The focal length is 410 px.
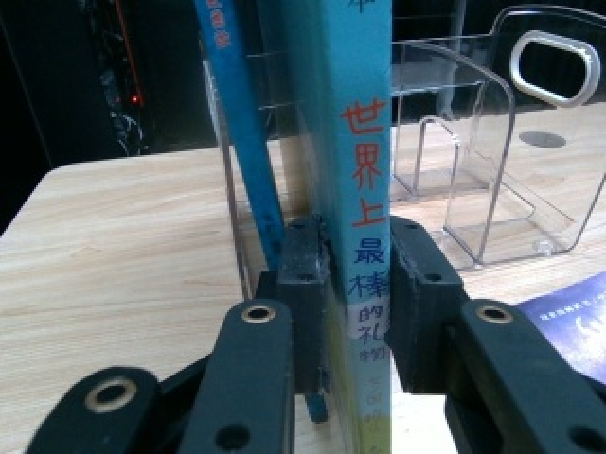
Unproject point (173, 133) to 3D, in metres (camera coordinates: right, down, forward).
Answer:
(-0.597, -0.432, 1.905)

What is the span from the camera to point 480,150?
0.255 metres

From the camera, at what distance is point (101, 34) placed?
1.659m

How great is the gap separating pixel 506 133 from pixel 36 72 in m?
1.259

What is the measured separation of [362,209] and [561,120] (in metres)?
0.277

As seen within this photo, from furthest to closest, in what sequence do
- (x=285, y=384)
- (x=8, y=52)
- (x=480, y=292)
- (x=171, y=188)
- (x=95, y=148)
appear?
(x=95, y=148) → (x=8, y=52) → (x=171, y=188) → (x=480, y=292) → (x=285, y=384)

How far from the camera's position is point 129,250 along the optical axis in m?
0.320

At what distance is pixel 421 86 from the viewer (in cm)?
31.5

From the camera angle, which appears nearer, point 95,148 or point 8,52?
point 8,52

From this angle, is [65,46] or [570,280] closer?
[570,280]

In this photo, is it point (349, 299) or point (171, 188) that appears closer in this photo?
point (349, 299)

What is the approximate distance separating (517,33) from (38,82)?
1.216 m

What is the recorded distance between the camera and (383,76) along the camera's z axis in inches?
2.47

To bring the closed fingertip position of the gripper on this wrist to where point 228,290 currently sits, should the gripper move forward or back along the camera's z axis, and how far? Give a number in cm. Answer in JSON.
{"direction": "forward", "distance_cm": 16.4}

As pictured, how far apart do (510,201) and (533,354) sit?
1.041ft

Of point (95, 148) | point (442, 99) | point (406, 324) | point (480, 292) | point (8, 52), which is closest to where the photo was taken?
point (406, 324)

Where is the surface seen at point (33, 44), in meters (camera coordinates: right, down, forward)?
(-0.708, -0.480, 1.088)

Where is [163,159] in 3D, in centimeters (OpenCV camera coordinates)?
(-15.4, -7.4, 45.8)

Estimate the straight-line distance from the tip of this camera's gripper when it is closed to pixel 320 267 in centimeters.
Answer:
3.2

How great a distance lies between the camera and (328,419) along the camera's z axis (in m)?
0.198

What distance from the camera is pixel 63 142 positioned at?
3.973 ft

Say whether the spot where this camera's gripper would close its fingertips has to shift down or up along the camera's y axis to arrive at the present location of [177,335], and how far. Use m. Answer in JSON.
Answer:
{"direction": "down", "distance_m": 0.057}

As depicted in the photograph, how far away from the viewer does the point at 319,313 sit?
0.077 meters

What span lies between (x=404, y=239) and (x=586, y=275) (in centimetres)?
25.2

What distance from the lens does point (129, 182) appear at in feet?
1.362

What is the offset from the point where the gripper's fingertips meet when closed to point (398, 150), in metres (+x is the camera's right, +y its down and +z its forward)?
(0.071, -0.075, 0.244)

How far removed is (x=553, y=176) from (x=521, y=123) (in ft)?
0.163
